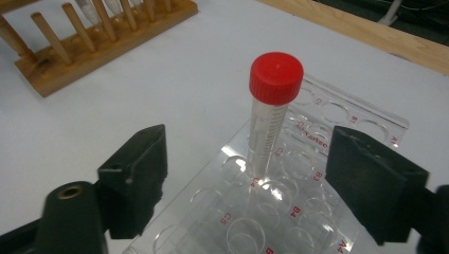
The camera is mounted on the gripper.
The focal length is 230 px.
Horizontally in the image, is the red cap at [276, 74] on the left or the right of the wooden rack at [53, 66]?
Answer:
right
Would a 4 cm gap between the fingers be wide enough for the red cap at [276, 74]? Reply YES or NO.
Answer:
YES
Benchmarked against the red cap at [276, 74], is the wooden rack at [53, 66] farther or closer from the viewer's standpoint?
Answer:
farther
